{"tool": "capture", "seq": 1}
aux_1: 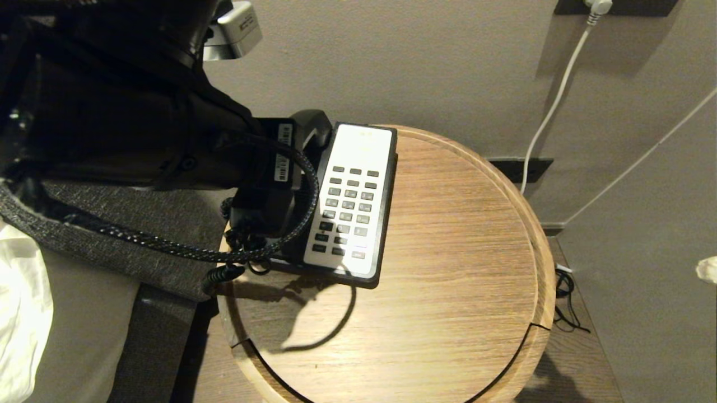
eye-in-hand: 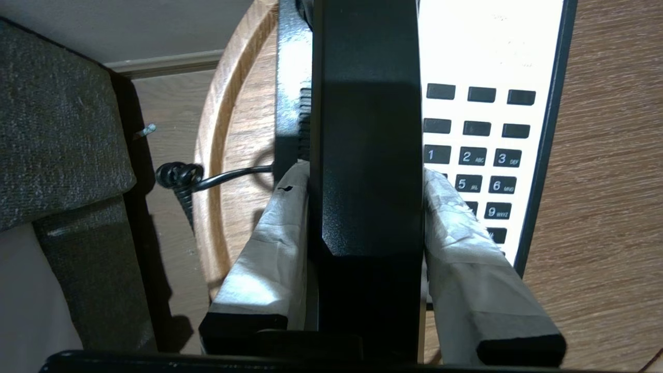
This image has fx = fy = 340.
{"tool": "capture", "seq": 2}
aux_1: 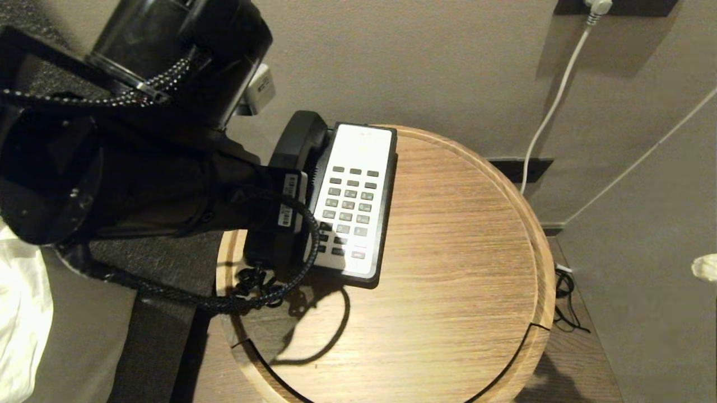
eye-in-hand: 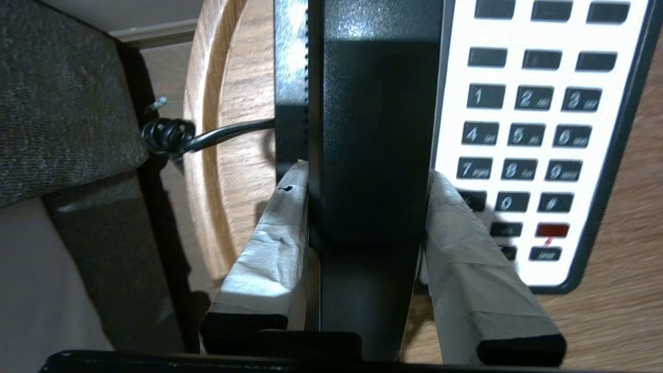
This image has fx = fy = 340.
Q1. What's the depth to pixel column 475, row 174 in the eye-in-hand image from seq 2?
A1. Roughly 147 mm

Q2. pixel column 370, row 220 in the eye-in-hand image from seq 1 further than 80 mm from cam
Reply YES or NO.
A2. YES

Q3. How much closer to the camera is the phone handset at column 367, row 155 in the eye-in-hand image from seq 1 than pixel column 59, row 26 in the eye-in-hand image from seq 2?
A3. 365 mm

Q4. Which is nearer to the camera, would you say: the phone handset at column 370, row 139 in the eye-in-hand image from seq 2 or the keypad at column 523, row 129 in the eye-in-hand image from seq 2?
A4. The phone handset

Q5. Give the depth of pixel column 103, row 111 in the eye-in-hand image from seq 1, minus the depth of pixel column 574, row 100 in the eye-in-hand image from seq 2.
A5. 459 mm

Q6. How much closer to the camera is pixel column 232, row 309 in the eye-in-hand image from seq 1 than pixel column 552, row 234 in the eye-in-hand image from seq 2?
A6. 85 mm

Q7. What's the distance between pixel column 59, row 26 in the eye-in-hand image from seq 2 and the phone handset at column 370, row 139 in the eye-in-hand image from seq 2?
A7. Roughly 593 mm

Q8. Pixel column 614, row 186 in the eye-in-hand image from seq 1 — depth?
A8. Roughly 237 mm

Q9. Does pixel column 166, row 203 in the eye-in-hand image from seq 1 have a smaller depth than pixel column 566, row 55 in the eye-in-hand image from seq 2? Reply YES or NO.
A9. NO

